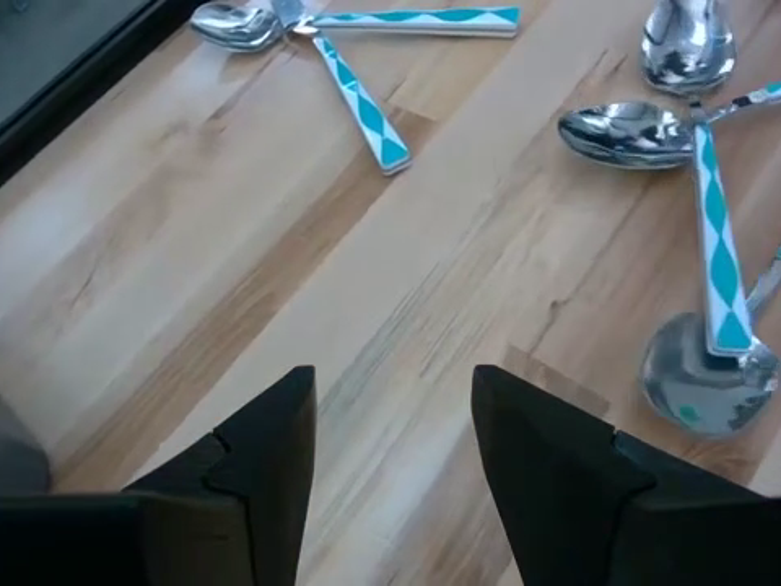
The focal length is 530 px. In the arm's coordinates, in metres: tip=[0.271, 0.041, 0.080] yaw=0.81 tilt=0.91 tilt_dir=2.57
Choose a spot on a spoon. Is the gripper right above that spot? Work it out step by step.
Spoon: at (708, 391)
Going straight down, the gripper lands at: (437, 481)
Error right in the picture ~ 0.087 m
Error up in the picture ~ 0.019 m
Picture right, in the arm's axes = (cos(yaw), sin(yaw)) = (cos(0.81), sin(0.81)) = (0.689, 0.724)
Picture up, in the arm's axes = (-sin(yaw), cos(yaw)) = (-0.724, 0.689)
Move = error right * picture right + error up * picture up = 0.087 * (0.689, 0.724) + 0.019 * (-0.724, 0.689) = (0.046, 0.076) m
New position = tip + move = (0.271, 0.041) + (0.046, 0.076) = (0.317, 0.117) m
Length of the move = sqrt(0.046**2 + 0.076**2) = 0.089 m
Lined up (within 0.02 m)? 0.089 >= 0.02, so no
